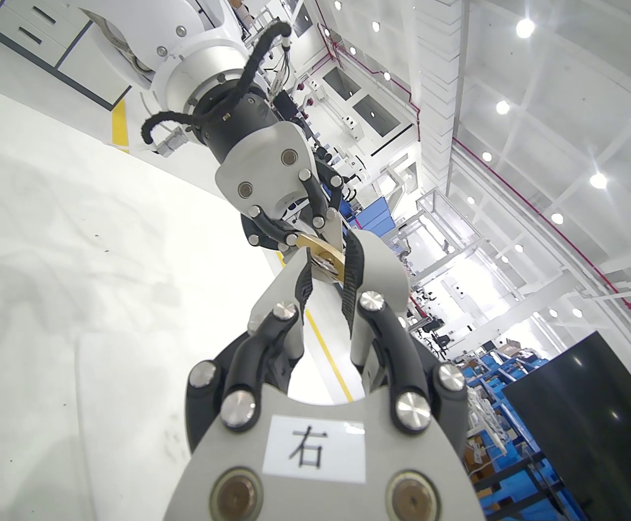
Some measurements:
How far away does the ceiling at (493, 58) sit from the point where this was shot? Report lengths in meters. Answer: 3.347 m
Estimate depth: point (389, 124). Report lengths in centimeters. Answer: 620.4 cm
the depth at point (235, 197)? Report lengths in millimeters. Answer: 166 mm
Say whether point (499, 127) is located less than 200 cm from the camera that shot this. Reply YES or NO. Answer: NO
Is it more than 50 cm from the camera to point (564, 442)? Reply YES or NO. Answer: YES
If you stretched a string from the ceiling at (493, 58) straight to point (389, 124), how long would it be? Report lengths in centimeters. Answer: 298.5 cm
